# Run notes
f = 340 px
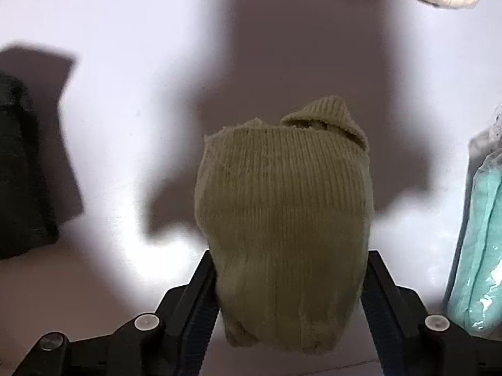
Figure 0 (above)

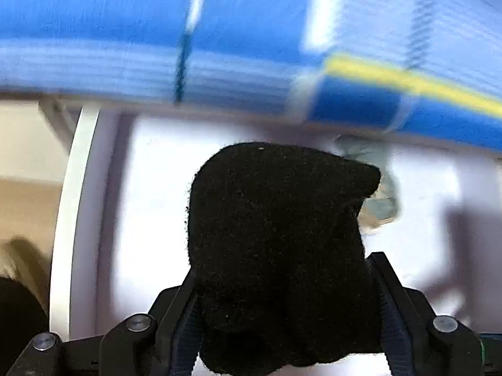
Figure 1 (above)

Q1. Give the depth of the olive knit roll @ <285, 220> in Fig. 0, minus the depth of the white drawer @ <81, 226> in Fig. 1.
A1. -0.124 m

